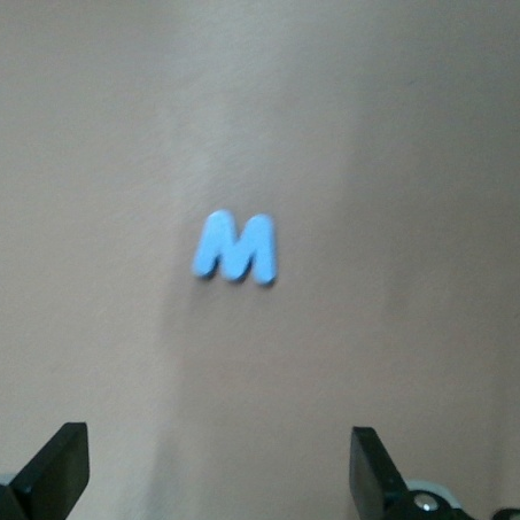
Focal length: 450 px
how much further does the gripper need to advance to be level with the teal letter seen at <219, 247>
Approximately 5.4 centimeters.
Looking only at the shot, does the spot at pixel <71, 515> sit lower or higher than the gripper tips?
Lower.
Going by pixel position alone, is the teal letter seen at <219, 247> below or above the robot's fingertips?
Above.
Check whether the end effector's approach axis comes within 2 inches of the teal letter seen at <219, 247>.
No.
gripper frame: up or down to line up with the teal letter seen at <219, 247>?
Up.
